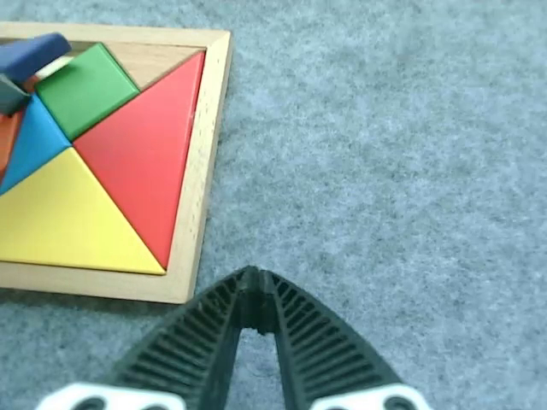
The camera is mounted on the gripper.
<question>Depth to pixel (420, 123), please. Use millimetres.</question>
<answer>165</answer>
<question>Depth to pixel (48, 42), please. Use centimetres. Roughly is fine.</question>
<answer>16</answer>
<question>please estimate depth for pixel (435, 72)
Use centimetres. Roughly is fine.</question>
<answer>17</answer>
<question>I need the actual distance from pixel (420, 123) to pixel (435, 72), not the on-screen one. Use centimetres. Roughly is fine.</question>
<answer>3</answer>
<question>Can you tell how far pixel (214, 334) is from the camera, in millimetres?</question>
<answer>97</answer>
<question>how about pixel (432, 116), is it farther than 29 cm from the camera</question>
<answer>No</answer>
